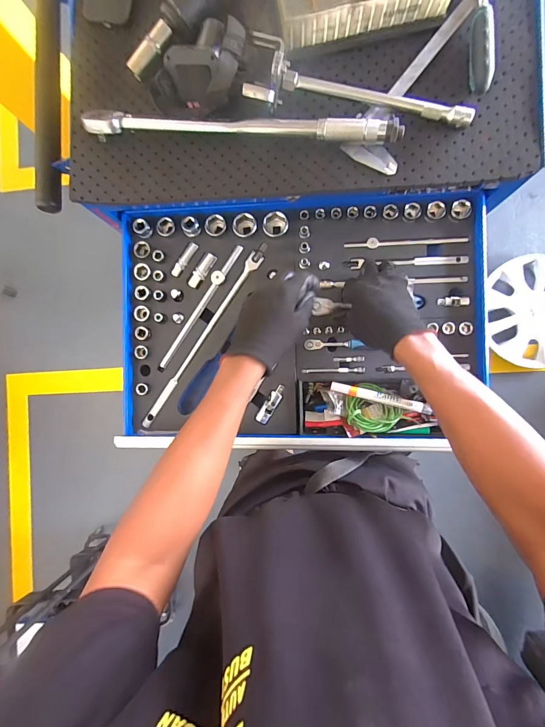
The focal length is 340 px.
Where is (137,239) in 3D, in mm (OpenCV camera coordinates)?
(-240, -221, 606)

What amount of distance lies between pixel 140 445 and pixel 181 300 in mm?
264

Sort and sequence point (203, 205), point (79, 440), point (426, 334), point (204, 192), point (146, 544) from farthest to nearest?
point (79, 440)
point (203, 205)
point (204, 192)
point (426, 334)
point (146, 544)

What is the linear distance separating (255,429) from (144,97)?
552 millimetres

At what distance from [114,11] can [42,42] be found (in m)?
0.166

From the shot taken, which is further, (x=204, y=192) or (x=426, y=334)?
(x=204, y=192)

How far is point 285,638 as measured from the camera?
15.4cm

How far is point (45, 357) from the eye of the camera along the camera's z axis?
6.317 ft

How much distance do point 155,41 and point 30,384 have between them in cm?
152.8

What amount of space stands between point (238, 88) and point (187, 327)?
13.92 inches

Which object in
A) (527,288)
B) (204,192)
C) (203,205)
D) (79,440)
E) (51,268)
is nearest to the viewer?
(204,192)

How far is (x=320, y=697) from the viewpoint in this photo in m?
0.123

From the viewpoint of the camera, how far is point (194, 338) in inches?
23.42

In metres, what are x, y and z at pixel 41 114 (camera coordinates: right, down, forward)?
(-0.392, -0.422, 0.579)

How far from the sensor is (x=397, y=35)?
1.573 feet

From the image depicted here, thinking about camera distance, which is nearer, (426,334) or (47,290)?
(426,334)

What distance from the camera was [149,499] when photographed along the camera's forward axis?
0.351m

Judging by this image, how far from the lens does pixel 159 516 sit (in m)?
0.343

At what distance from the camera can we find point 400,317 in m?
0.450

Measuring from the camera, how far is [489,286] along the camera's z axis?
53.63 inches

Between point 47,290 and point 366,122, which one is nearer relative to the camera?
point 366,122

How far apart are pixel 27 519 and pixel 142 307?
1.540m

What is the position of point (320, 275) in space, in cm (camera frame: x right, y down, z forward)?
(8.1, -14.9, 57.5)
